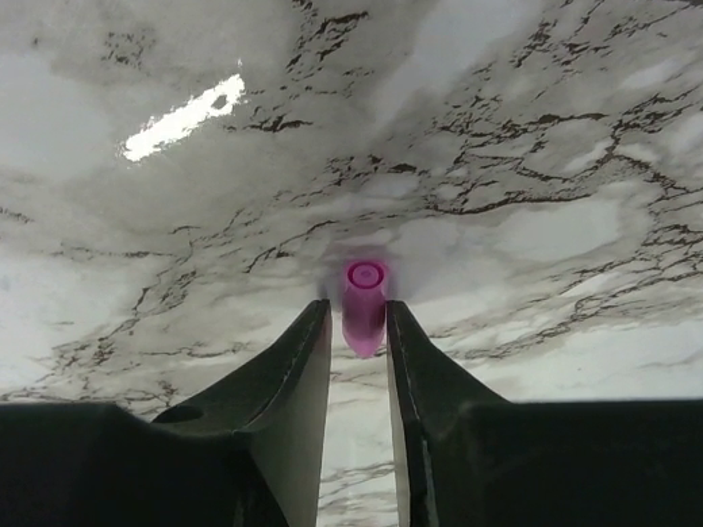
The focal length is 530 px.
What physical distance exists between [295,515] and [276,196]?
6.5 cm

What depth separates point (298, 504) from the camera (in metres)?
0.097

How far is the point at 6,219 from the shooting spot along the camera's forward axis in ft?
0.409

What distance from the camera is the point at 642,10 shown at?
0.088 meters

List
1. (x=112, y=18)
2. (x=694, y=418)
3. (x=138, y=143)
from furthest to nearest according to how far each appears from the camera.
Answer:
(x=138, y=143), (x=112, y=18), (x=694, y=418)

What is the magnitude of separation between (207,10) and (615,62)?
0.075 metres

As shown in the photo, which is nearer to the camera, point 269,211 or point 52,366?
point 269,211

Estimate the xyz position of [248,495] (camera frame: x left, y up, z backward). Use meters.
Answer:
(0.012, -0.027, -0.063)

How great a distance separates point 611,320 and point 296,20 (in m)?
0.136

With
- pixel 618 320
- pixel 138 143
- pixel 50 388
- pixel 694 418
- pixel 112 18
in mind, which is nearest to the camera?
pixel 694 418

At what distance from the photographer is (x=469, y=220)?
12.9 centimetres

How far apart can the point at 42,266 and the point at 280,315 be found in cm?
6.3

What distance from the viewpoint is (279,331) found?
0.546 ft

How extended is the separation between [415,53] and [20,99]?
0.242ft

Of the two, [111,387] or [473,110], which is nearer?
[473,110]

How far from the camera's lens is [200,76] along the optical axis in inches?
3.83

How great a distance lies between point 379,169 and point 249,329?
7.3 centimetres

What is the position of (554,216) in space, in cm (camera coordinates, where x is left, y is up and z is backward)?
(-5.1, 1.2, -12.9)

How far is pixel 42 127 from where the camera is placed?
0.345ft

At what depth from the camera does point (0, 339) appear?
164mm

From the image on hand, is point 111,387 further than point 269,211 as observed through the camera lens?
Yes

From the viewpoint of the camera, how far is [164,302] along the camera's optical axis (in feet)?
0.498

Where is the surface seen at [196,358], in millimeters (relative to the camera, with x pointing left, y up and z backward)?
(50, -31, -177)
